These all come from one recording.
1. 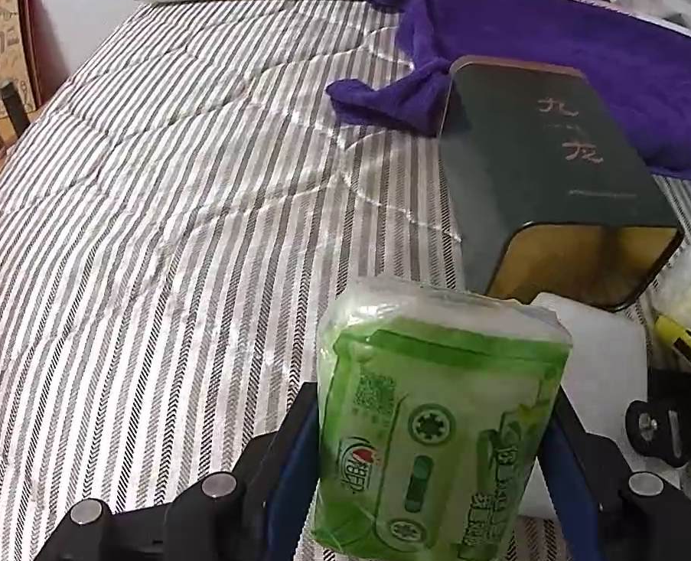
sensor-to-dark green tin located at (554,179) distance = 16 cm.
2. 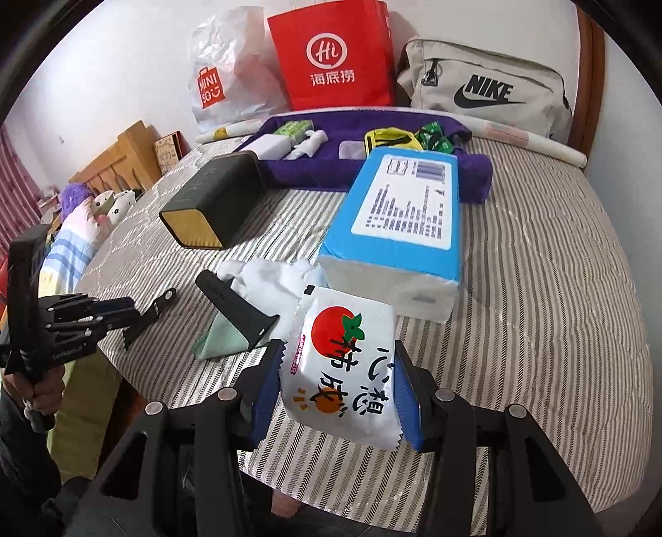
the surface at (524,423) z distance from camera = 5 cm.
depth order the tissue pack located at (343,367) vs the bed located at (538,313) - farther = The bed.
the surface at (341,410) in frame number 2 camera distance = 9 cm.
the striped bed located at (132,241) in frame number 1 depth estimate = 22 cm.
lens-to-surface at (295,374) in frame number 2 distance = 10 cm.
